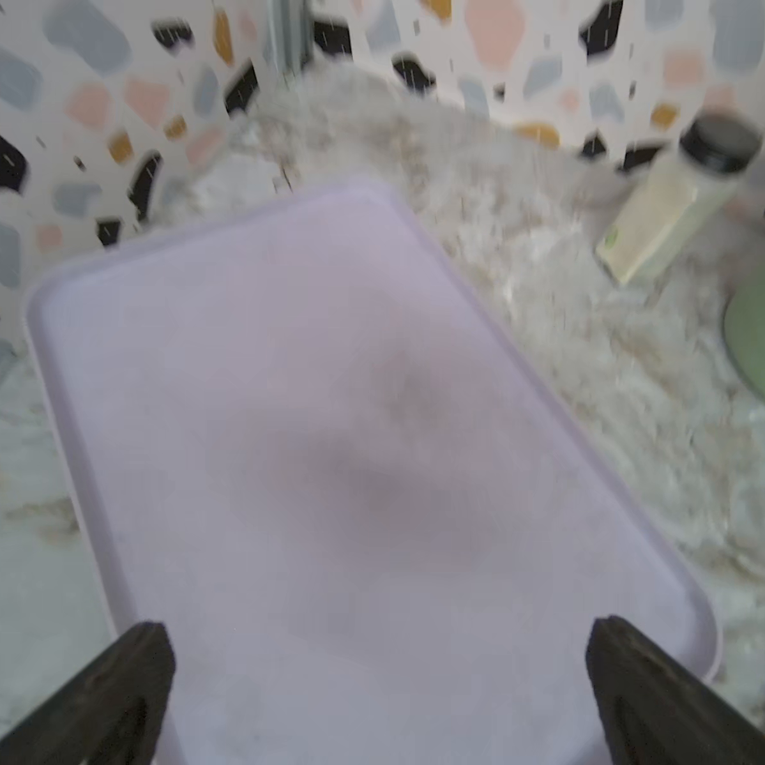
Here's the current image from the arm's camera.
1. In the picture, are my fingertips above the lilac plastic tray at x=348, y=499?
no
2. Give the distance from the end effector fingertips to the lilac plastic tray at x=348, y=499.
approximately 15.6 centimetres
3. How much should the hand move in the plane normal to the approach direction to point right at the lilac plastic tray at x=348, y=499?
2.0 centimetres left and 7.6 centimetres down
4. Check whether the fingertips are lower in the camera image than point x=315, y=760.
no
